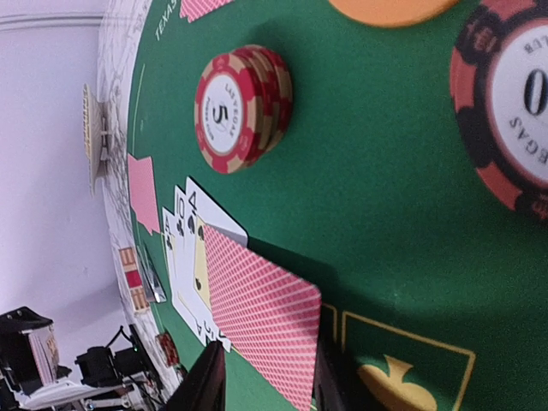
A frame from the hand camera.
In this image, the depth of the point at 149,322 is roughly 38.9 cm.
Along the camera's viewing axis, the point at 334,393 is 6.5 cm out.
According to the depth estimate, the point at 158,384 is 50.2 cm from the camera.
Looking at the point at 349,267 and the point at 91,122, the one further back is the point at 91,122.
